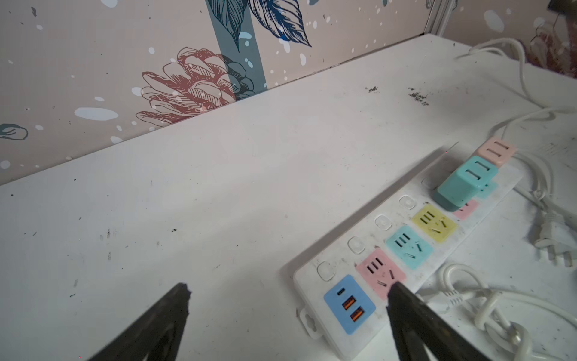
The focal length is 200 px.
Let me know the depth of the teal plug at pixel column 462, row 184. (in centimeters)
Approximately 20.1 cm.
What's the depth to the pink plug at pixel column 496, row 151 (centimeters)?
21.5 cm.
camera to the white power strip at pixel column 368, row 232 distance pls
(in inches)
Roughly 8.7 in.
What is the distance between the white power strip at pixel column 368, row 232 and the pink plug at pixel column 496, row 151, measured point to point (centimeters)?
approx 15.6 cm
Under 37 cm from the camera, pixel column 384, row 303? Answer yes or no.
yes
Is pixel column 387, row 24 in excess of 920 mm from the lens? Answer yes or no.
no
